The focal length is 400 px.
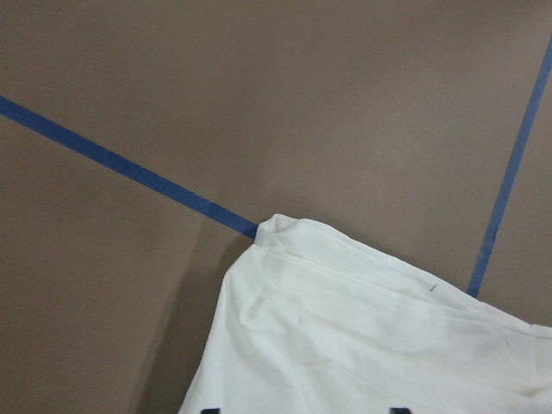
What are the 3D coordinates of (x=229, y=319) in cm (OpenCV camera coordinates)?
(-2.8, 6.7, 24.2)

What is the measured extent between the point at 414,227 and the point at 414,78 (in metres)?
0.113

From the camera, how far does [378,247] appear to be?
0.284m

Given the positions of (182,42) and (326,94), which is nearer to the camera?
(182,42)

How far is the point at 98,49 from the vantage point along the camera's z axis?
25.1 centimetres

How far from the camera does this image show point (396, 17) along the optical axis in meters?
0.306

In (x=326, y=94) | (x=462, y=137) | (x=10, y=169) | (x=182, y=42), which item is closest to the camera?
(x=10, y=169)

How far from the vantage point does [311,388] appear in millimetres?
251

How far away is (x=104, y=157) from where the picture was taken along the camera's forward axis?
246 millimetres

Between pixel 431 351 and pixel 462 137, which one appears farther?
pixel 462 137

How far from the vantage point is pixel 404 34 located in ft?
1.003

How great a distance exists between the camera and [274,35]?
0.281 meters

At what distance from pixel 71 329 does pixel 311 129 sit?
0.197 meters

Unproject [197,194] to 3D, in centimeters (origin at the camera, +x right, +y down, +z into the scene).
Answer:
(-5.0, -1.0, 25.8)

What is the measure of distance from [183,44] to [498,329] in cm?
30.4

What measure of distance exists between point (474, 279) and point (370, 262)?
0.093 metres

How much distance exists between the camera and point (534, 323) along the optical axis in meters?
0.310

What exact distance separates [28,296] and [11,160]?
7.9 centimetres

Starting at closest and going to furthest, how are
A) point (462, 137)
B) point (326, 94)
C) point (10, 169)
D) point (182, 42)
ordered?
point (10, 169) → point (182, 42) → point (326, 94) → point (462, 137)

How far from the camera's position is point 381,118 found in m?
0.294

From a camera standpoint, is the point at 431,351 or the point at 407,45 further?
the point at 407,45

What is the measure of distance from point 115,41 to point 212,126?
0.080 m

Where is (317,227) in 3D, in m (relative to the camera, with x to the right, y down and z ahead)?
(0.027, 0.012, 0.259)
